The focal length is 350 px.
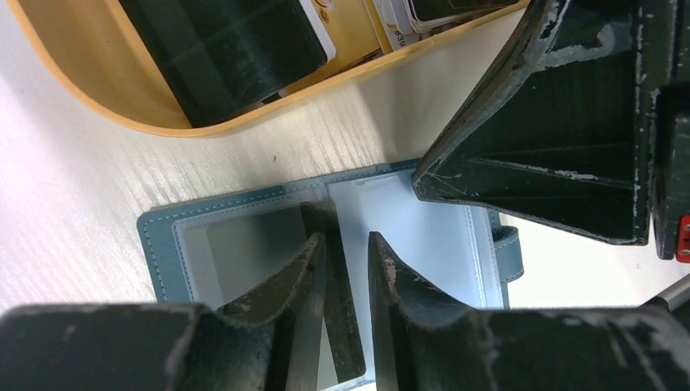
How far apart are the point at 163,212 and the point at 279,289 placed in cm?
7.9

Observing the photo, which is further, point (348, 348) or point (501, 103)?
point (348, 348)

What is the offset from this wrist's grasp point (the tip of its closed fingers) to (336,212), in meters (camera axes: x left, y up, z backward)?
(0.004, 0.012, -0.007)

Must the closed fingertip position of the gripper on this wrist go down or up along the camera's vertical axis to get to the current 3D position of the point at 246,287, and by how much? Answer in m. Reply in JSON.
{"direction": "down", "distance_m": 0.020}

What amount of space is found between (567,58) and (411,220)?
9.7cm

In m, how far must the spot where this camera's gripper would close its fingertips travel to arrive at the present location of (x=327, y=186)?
0.025

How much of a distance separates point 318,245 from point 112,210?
8.4cm

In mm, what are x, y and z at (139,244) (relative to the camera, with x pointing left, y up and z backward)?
(86, -19, -141)

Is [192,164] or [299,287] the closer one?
[299,287]

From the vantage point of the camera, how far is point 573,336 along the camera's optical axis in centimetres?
3.2

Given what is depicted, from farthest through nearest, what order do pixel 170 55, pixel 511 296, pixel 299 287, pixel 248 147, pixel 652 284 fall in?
1. pixel 652 284
2. pixel 511 296
3. pixel 248 147
4. pixel 170 55
5. pixel 299 287

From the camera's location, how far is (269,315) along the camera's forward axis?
0.068 m

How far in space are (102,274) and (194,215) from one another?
43 millimetres

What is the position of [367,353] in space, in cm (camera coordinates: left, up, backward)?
(-0.8, -7.5, -16.8)

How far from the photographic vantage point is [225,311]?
0.072 meters

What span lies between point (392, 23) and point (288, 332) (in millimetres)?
123

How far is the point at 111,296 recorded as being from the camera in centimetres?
14.1

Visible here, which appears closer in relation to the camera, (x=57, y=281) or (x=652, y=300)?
(x=57, y=281)

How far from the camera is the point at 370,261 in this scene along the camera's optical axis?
0.135m

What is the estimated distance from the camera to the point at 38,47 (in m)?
0.091

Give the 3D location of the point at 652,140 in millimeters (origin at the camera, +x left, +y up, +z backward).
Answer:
(-68, 13, -79)

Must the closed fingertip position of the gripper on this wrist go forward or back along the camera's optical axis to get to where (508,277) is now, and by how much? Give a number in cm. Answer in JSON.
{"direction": "forward", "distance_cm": 2.5}

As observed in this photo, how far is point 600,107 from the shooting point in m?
0.092

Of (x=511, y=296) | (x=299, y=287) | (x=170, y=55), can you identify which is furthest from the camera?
(x=511, y=296)

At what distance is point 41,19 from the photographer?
9.4cm

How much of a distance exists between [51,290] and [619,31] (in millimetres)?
197

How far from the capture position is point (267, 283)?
0.302 ft
